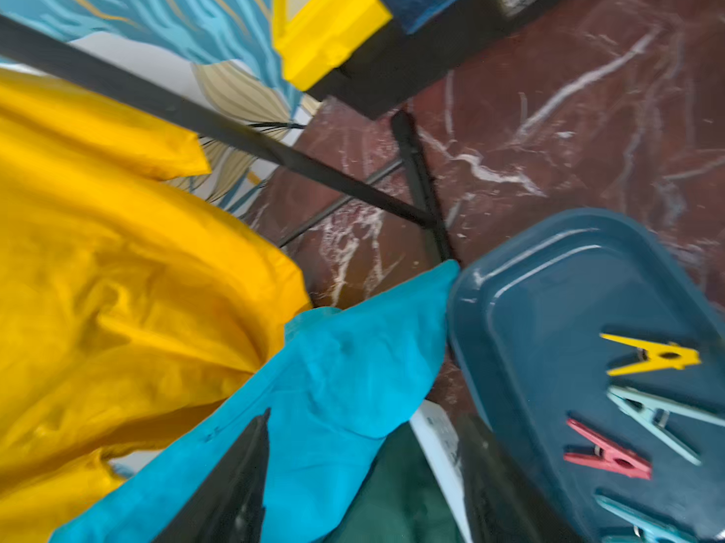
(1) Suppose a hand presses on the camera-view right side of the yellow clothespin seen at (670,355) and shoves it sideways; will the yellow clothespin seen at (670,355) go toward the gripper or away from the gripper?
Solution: toward the gripper
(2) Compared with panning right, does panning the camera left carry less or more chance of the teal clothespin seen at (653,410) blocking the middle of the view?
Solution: less
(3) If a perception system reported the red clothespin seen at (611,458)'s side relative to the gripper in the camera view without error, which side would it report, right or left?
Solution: right
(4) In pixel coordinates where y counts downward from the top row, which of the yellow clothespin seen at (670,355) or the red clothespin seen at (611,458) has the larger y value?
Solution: the red clothespin
